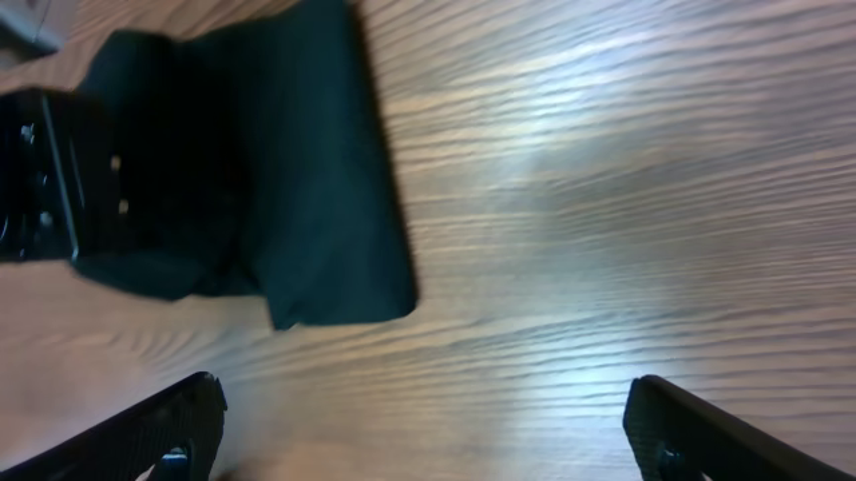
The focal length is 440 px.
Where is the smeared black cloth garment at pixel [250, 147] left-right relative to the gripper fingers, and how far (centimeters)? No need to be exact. Left: 13 centimeters.
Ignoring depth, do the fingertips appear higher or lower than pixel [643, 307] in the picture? Lower.
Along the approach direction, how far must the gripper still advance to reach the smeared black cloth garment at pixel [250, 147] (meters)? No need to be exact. 0.26 meters.
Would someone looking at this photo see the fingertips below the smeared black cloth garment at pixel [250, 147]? Yes.
